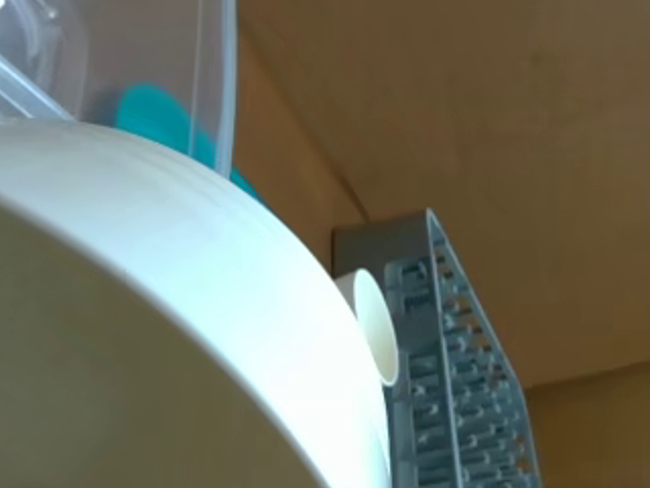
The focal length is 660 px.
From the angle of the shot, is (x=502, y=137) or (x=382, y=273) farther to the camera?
(x=502, y=137)

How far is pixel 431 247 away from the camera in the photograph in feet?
2.107

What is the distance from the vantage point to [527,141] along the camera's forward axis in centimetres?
72.5

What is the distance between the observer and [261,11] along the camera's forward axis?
1.962 feet

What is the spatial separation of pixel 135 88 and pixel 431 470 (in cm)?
34.9

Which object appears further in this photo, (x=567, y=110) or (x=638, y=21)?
(x=567, y=110)

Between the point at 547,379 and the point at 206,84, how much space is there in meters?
1.077

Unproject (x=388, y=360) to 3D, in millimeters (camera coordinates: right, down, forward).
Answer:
(43, 77, 429)

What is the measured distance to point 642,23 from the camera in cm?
61.2

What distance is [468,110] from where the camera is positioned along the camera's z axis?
2.269 feet

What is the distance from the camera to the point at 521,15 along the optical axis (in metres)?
0.604

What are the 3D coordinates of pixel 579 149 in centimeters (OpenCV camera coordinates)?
(29.3, -10.9, 74.0)

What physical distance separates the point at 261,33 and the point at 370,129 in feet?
0.510

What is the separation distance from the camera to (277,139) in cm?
62.2

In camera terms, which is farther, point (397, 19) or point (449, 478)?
point (397, 19)

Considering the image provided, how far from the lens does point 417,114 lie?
2.271 ft

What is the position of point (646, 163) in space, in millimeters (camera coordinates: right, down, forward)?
(385, -97, 762)

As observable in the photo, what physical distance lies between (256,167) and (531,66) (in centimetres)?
29.6

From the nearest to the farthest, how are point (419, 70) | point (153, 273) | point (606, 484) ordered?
point (153, 273), point (419, 70), point (606, 484)

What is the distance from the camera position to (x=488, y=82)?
66.1cm

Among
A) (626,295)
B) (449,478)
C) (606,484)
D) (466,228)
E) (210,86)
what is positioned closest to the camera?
(210,86)

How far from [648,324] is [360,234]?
65.2cm

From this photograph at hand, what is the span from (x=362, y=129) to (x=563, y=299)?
0.483 meters
